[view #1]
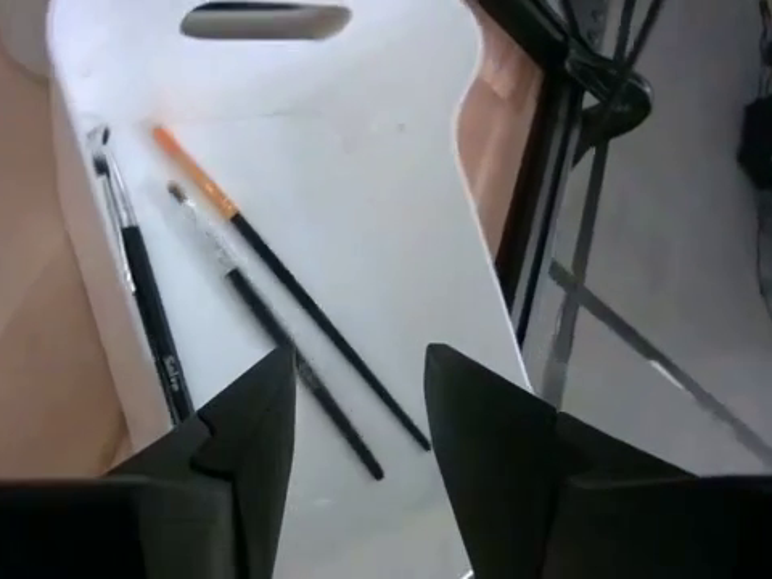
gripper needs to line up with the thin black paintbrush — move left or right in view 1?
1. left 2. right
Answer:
1. left
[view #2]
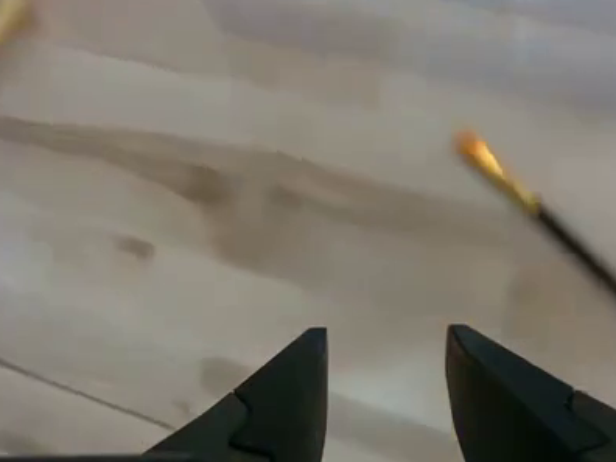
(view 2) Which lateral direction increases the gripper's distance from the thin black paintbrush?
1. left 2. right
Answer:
1. left
